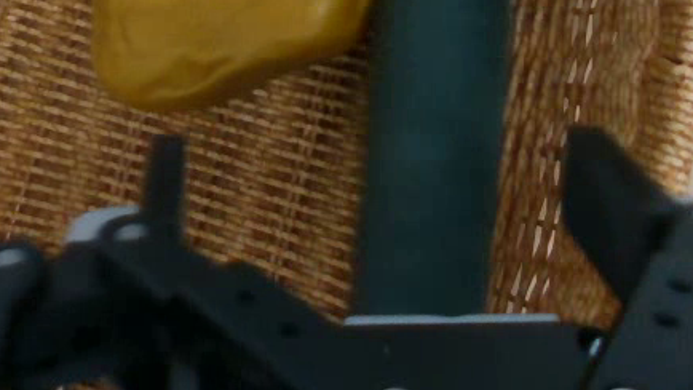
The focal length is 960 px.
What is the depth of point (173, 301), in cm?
12.2
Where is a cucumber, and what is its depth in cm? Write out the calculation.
Position in the image: (444, 18)
Edges: (381, 13), (508, 28)
Apparent size = √((508 - 381)² + (28 - 13)²) = 128 px
True size ≈ 3.8 cm
Depth = focal length · true size / apparent size = 960 · 3.8 / 128 = 28.5 cm
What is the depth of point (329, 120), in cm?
32.4
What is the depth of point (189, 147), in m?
0.332
